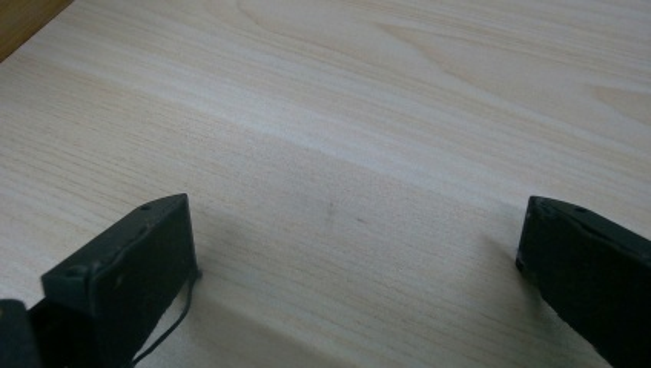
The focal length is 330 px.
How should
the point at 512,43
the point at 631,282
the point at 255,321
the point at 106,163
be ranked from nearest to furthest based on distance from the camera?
the point at 631,282 < the point at 255,321 < the point at 106,163 < the point at 512,43

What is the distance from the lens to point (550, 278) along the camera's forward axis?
3.01 inches

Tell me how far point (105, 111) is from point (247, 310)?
9.1 cm

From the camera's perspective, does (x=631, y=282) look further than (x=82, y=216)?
No

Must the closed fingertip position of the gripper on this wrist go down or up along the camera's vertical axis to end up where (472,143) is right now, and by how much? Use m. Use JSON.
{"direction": "up", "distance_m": 0.023}

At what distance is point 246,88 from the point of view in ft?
0.417

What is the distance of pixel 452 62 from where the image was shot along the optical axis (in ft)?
0.438

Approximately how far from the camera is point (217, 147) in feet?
0.377

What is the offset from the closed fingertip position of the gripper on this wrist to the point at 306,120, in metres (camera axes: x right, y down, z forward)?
(-0.015, -0.032, 0.008)

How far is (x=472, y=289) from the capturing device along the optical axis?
0.094 meters

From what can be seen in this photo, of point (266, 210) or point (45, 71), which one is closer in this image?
point (266, 210)

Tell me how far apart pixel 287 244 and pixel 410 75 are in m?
0.081

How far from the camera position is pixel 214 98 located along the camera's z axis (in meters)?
0.125

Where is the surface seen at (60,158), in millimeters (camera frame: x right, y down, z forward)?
(-90, -9, 113)

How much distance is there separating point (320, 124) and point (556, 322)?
0.303ft

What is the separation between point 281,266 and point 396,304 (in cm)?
3.4

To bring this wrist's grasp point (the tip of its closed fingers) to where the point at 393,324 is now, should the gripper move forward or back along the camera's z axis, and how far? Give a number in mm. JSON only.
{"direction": "back", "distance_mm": 23}

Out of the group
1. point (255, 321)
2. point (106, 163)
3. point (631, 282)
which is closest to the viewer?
point (631, 282)

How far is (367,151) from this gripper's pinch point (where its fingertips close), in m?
0.021

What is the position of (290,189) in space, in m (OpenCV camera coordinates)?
(-0.011, 0.001, 0.108)

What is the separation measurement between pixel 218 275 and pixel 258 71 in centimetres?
7.9

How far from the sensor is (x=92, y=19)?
14.5 centimetres

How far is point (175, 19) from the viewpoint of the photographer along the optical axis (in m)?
0.145

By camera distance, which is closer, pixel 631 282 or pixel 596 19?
pixel 631 282

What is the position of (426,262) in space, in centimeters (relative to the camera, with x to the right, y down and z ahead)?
(3.0, 2.3, 9.7)

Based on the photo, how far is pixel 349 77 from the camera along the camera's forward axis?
0.425 ft
